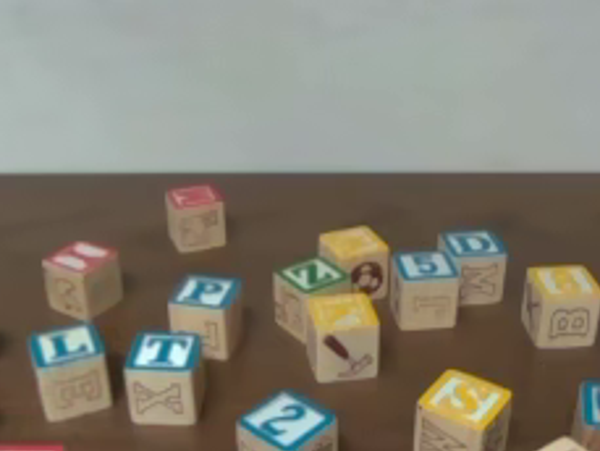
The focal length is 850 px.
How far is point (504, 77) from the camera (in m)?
0.587
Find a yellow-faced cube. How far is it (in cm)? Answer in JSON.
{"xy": [459, 439], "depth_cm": 34.0}
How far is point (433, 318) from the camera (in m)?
0.445
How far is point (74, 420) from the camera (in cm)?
38.7
